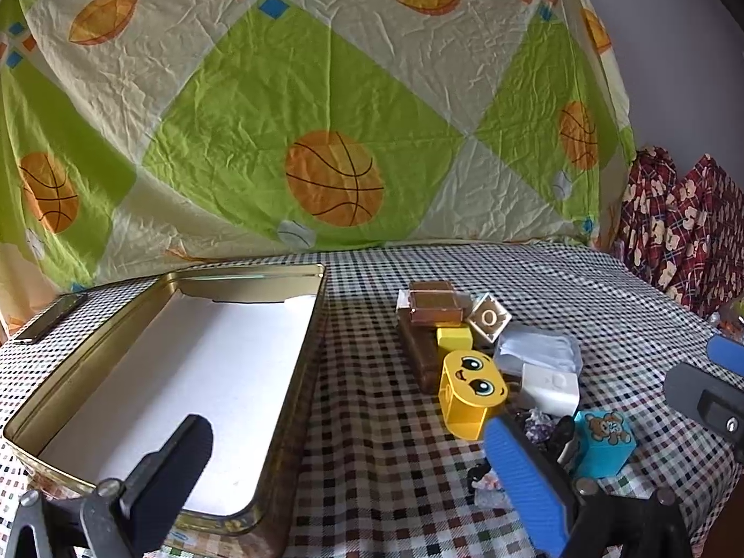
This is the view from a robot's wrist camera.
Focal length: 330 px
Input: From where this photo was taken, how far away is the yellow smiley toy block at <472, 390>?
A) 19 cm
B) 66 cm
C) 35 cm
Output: A
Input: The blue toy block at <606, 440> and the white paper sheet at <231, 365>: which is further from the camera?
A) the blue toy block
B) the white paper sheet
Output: B
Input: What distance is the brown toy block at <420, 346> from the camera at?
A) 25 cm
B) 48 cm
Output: A
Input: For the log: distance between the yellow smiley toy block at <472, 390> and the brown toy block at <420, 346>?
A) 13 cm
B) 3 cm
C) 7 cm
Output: C
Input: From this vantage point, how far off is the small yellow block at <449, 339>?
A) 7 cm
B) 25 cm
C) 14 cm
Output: B
